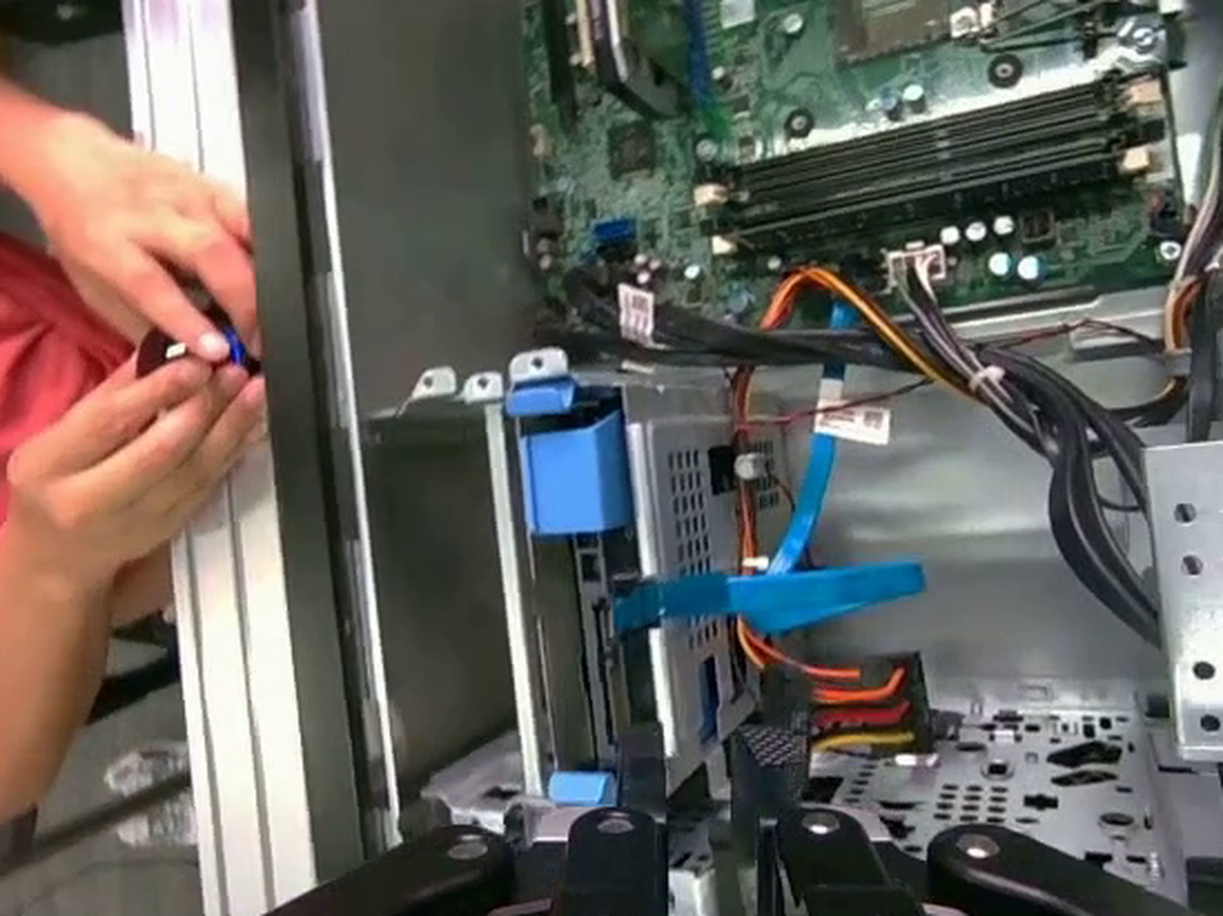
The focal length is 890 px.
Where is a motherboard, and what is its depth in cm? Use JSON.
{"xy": [863, 79], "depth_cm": 33.4}
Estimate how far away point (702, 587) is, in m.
0.184
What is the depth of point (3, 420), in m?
0.610
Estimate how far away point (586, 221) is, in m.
0.385
